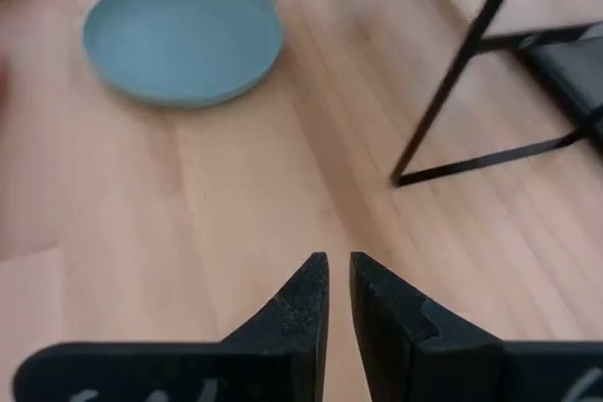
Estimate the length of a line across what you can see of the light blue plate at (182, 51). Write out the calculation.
Real size: about 17.3 cm
Opposite edges: (87, 54), (277, 54)
Size in pixels = 277 - 87 = 190 px
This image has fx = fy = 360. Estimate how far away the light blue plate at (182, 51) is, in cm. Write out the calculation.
Distance from the camera = focal length * real size / size in pixels = 360 * 17.3 / 190 = 32.8 cm
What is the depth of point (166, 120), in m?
0.31
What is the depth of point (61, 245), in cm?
25.1
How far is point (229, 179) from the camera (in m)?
0.29
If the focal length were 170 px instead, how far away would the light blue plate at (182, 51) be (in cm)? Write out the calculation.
Distance from the camera = focal length * real size / size in pixels = 170 * 17.3 / 190 = 15.5 cm
